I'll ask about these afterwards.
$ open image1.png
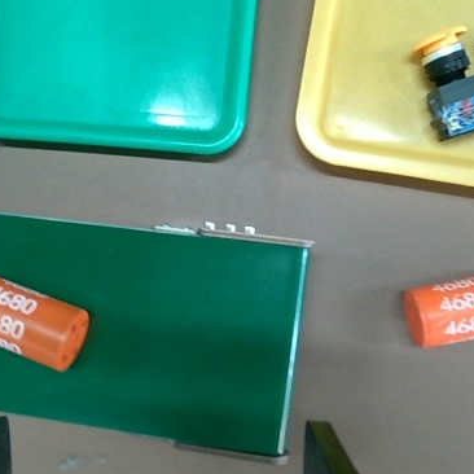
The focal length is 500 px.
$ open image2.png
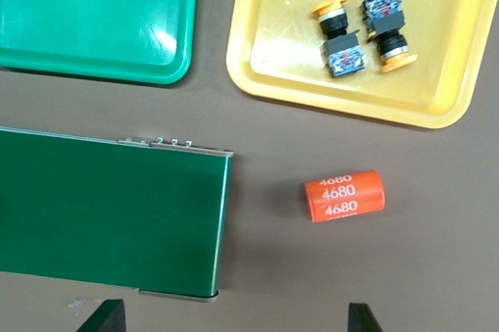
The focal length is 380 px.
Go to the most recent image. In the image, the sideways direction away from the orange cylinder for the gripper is left.
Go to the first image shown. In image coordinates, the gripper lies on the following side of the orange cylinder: right.
